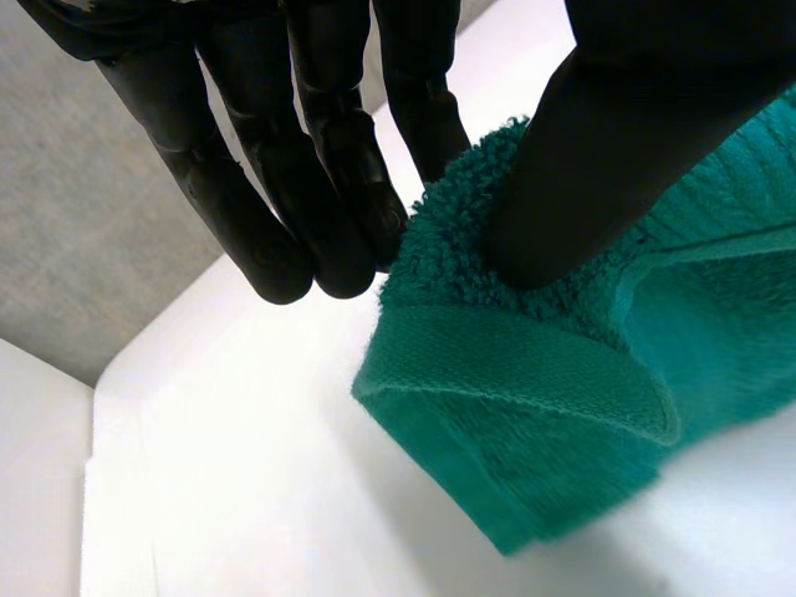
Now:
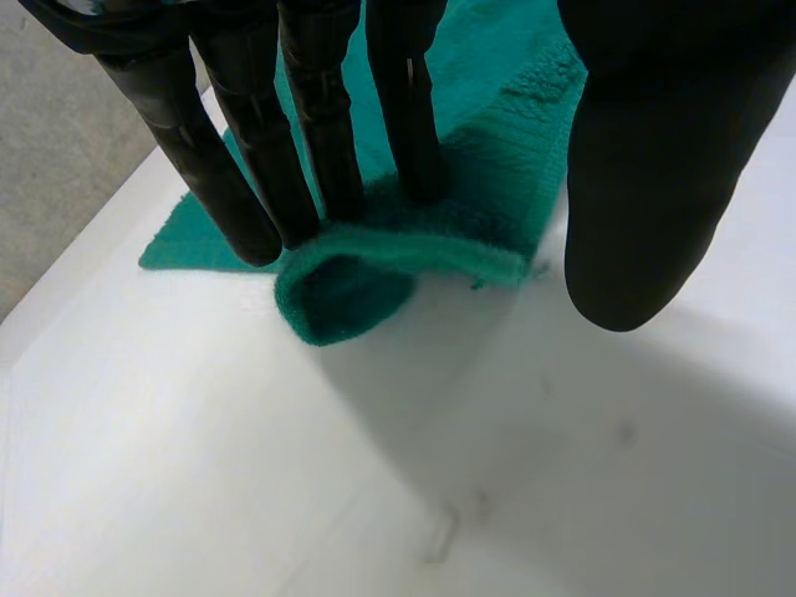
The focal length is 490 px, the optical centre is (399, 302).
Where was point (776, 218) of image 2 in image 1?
[777, 453]
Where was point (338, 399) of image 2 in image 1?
[458, 514]
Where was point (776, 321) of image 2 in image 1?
[771, 529]
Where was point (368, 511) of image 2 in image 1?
out of view
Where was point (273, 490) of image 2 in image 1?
[408, 575]
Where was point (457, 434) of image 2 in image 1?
[551, 561]
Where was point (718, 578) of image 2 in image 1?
out of view
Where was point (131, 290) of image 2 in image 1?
[254, 366]
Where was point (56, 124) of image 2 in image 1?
[184, 200]
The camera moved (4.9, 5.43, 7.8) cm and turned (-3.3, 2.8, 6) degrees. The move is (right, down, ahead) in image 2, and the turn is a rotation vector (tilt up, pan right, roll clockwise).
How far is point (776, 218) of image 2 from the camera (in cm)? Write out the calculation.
Match in image 1: (777, 453)
Lens distortion: small
Corrected for the turn = (777, 453) rotated by (3.3, -2.8, -6) degrees = (747, 381)
Disparity in y = 381 - 218 = 163 px
Pixels from centre = 381 - 302 = 79 px
Depth = (focal length * move down - pixels from centre * move ahead) / disparity = (490 * 5.43 - 79 * 7.8) / 163 = (2660.7 - 616.2) / 163 = 2044.5 / 163 = 12.5 cm
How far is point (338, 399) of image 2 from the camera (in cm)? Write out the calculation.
Match in image 1: (458, 514)
Lens distortion: small
Corrected for the turn = (458, 514) rotated by (3.3, -2.8, -6) degrees = (453, 474)
Disparity in x = 453 - 338 = 115 px
Pixels from centre = 453 - 399 = 54 px
Depth = (focal length * move right - pixels from centre * move ahead) / disparity = (490 * 4.9 - 54 * 7.8) / 115 = (2401 - 421.2) / 115 = 1979.8 / 115 = 17.2 cm
